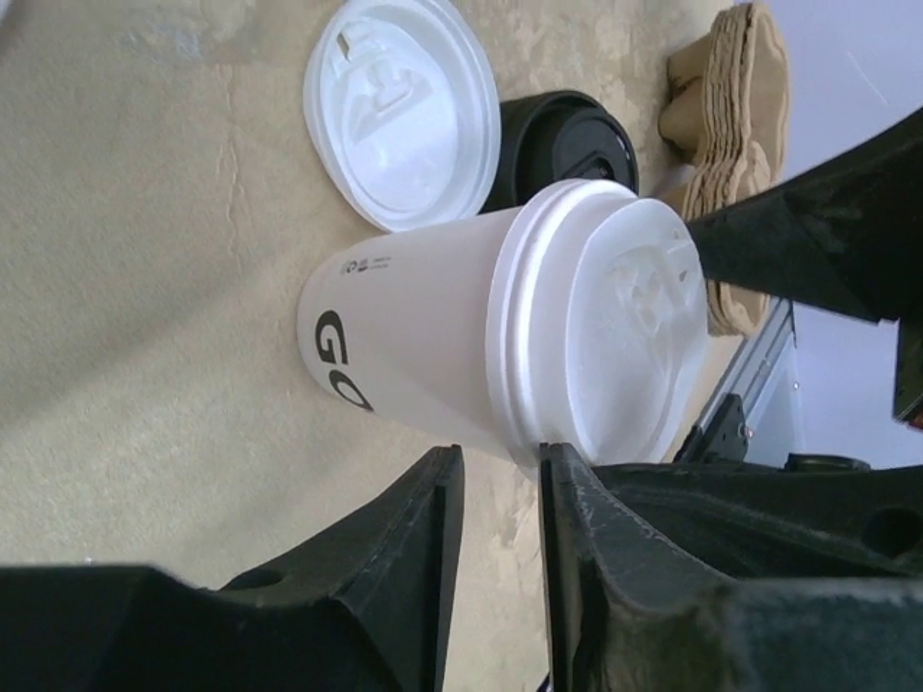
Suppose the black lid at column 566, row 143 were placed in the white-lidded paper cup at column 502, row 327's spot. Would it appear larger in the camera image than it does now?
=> yes
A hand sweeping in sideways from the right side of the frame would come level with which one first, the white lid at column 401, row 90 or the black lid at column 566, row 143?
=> the black lid
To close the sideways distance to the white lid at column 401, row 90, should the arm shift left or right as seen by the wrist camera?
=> left
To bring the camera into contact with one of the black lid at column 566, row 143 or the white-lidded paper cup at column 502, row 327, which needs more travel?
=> the black lid
